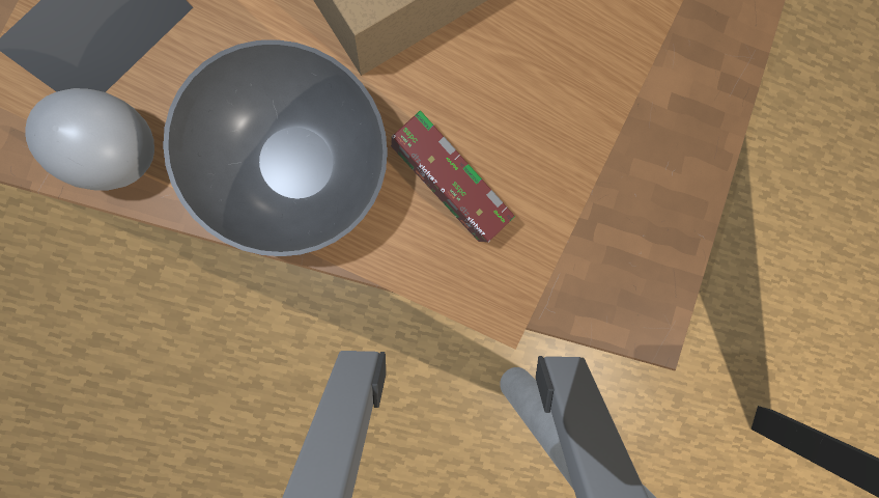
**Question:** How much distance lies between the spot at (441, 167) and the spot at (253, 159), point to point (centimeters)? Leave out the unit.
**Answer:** 14.7

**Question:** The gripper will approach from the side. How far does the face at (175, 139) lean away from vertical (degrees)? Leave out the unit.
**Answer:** 10

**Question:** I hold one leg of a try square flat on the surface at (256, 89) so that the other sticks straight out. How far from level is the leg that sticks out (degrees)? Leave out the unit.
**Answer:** 36

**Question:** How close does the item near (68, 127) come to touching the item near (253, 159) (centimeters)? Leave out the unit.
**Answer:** 2.5

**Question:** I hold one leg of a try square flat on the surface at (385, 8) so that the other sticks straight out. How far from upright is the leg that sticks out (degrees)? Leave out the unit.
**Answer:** 1

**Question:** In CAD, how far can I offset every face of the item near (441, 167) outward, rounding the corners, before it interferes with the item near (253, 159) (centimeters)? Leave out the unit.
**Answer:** 1.0

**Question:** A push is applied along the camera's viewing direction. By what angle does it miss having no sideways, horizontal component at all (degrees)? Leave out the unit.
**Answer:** 8

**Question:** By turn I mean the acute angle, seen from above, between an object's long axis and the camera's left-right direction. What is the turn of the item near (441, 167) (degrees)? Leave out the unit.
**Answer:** 47

